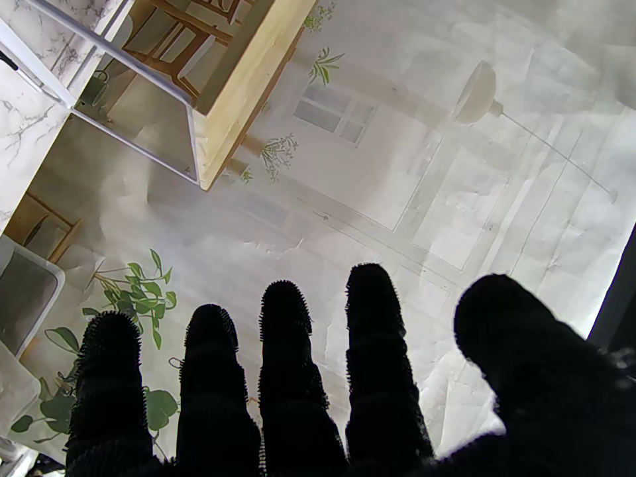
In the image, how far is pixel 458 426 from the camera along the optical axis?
0.750 metres

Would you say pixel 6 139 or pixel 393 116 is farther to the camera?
pixel 393 116

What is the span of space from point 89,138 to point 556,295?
3.321ft

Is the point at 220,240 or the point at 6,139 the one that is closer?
the point at 6,139

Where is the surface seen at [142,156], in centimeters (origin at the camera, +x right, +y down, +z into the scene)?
(-34.8, -16.2, 69.9)

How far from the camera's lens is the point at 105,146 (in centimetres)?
67.9

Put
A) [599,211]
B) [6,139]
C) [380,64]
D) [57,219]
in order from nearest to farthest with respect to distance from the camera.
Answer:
[6,139]
[57,219]
[380,64]
[599,211]

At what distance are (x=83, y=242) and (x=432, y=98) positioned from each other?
0.728 meters

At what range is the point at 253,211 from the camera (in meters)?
0.714

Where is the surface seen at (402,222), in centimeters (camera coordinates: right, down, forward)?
(16.4, -3.0, 72.4)

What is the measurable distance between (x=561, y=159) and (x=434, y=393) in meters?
0.555

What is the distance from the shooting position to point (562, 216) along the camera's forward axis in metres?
0.798

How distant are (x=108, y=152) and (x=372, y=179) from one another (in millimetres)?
517

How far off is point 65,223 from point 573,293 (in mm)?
1048

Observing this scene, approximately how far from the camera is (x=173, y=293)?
0.688 meters

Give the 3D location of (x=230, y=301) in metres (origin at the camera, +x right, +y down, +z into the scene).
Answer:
(-0.173, 0.123, 0.704)

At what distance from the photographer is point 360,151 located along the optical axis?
2.393 ft

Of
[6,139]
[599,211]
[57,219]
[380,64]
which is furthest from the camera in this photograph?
[599,211]

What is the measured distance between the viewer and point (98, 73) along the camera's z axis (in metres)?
0.691

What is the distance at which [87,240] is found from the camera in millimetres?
651

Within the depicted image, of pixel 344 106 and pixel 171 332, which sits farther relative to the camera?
pixel 344 106

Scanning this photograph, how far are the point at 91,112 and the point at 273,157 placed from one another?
36.4cm

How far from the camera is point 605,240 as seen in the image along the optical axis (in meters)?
0.833
